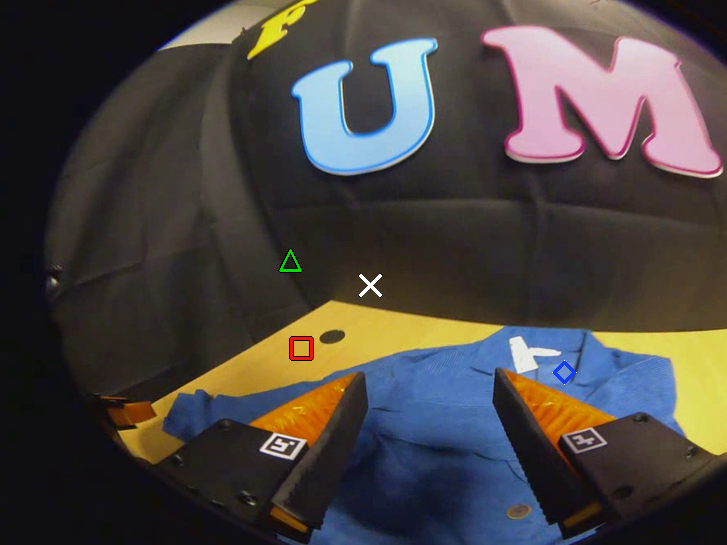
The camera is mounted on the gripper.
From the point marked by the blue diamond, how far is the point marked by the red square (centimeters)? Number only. 46.6
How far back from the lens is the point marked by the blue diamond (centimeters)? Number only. 25.8
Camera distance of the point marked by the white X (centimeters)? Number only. 57.9
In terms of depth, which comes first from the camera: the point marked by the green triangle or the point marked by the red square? point marked by the red square
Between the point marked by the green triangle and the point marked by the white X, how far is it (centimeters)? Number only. 24.6
